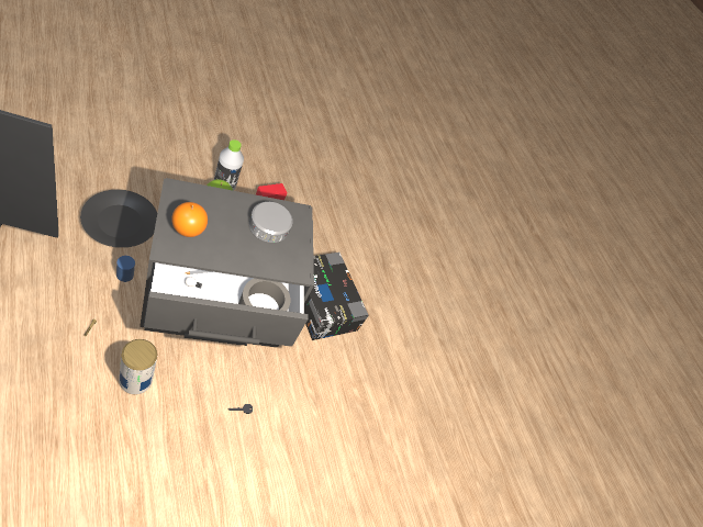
> How far is the spot at (x=243, y=318) from where the picture was taken, in cm? No need to be exact. Answer in a sentence.
The spot at (x=243, y=318) sits 112 cm from the camera.
> Identify the one closer to the camera: the cylinder at (x=125, y=268) or the bottle at (x=230, y=164). Answer in a sentence.
Of the cylinder at (x=125, y=268) and the bottle at (x=230, y=164), nearest the camera position is the cylinder.
> Estimate how far from the lens the spot at (x=119, y=279) is. In cm, please. No need to be exact. Answer in a sentence.
Seen from the camera, the spot at (x=119, y=279) lies at a depth of 131 cm.
> Work out how far the bottle at (x=230, y=164) is from the can at (x=137, y=366). In cm, please. No need to be exact. Reply in plain English.
Straight-line distance, the bottle at (x=230, y=164) to the can at (x=137, y=366): 60 cm.
> farther from camera: the can at (x=137, y=366) than the box at (x=333, y=300)?
no
> Please give distance of the box at (x=333, y=300) from the cylinder at (x=125, y=268). In cm, please. No need to be exact. Answer in a sentence.
Measured in 3D, the distance from the box at (x=333, y=300) to the cylinder at (x=125, y=268) is 47 cm.
